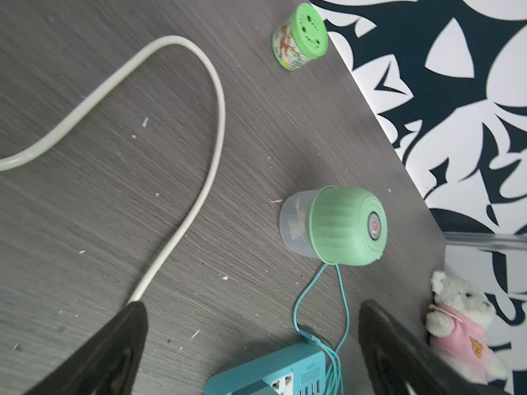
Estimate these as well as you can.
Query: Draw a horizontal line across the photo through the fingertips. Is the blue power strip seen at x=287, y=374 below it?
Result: Yes.
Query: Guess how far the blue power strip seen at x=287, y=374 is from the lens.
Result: Approx. 266 millimetres.
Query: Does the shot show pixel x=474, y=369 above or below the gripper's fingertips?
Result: Below.
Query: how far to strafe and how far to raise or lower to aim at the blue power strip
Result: Right 45 millimetres; down 215 millimetres.
